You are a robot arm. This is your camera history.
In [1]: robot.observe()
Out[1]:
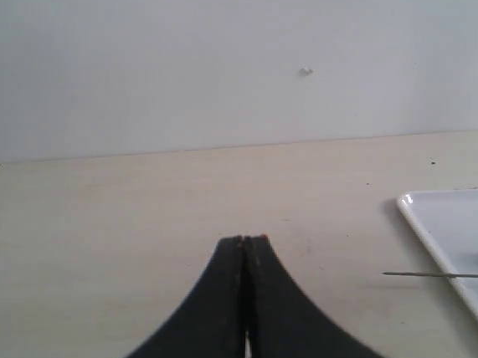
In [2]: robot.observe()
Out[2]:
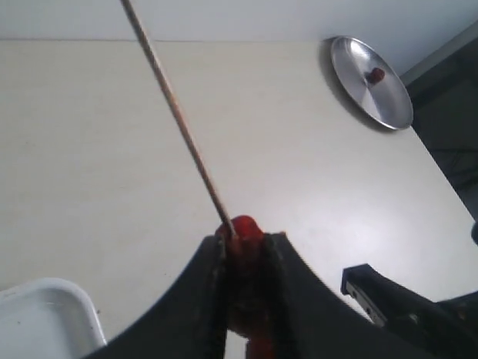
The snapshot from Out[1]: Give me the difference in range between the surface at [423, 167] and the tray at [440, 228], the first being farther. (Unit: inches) ~5.2 in
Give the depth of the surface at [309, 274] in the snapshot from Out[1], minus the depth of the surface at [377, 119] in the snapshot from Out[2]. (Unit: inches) -7.9 in
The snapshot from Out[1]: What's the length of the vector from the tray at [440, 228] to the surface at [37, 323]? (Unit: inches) ~16.9 in
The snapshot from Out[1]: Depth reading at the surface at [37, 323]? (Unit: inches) ~15.1 in
